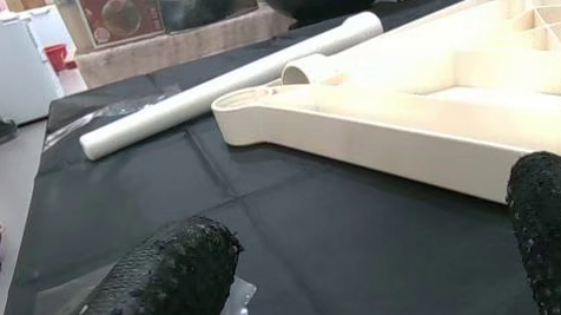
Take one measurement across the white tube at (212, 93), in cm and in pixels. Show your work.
Real size ≈ 38.0 cm
Edges: (83, 150), (379, 20)
Apparent size = √((379 − 83)² + (150 − 20)²) = 323 px
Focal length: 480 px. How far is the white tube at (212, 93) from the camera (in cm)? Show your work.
Depth = focal length × real size / apparent size = 480 × 38.0 / 323 = 56.5 cm
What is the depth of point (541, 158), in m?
0.09
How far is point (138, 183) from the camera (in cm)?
40.1
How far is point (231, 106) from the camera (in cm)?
42.3
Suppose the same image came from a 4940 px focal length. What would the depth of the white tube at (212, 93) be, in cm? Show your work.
Depth = focal length × real size / apparent size = 4940 × 38.0 / 323 = 581.2 cm
